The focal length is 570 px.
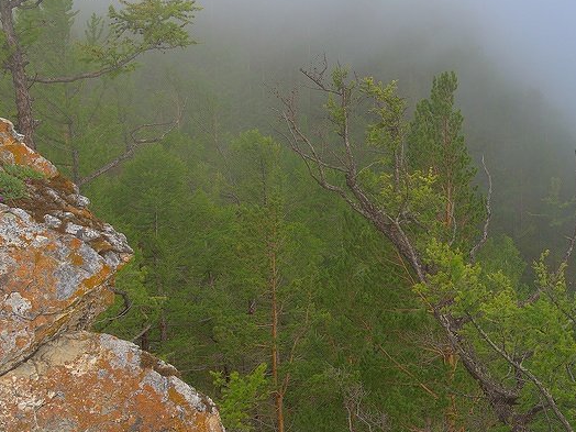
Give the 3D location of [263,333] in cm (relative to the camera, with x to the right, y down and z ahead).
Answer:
(-37, 242, 1227)

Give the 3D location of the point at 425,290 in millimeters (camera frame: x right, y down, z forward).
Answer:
(1732, 931, 6904)

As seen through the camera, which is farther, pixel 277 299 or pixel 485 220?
pixel 277 299

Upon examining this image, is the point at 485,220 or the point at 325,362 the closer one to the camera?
the point at 485,220

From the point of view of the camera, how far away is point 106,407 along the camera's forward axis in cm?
524

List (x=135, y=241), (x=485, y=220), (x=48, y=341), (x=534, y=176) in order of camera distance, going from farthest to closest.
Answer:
(x=534, y=176) > (x=135, y=241) > (x=485, y=220) > (x=48, y=341)

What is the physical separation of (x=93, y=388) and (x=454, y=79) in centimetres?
752

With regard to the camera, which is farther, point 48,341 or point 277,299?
point 277,299

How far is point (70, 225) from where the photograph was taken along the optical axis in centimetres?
593

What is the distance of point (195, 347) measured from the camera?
14.7m

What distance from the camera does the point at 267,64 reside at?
68.4 m

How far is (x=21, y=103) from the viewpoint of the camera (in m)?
12.2

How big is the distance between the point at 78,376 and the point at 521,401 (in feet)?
19.7

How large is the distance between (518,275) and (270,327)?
12.7 metres

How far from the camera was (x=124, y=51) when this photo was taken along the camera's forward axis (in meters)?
12.5

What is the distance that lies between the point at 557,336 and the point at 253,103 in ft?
155

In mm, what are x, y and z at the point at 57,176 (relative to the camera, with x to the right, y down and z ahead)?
(-2240, -412, 6621)

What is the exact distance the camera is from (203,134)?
1494 inches

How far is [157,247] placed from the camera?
15825mm

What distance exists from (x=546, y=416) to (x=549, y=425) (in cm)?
29

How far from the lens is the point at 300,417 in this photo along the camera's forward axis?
549 inches

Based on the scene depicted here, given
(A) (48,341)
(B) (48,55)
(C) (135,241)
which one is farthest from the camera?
(B) (48,55)

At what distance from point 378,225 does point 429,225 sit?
31.2 inches
